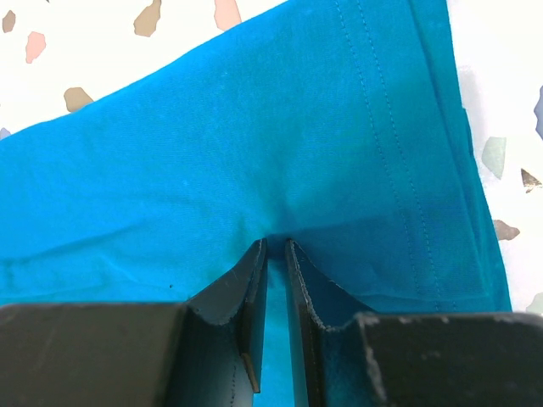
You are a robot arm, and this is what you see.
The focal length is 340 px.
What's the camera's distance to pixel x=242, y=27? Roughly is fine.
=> 129 millimeters.
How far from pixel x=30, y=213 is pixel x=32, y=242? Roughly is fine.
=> 21 millimeters.
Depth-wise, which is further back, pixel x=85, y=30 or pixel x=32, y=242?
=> Pixel x=32, y=242.
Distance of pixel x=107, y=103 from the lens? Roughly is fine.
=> 161 millimeters.
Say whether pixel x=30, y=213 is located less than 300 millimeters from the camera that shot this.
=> Yep.
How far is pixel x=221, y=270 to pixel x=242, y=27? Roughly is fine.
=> 112 millimeters.
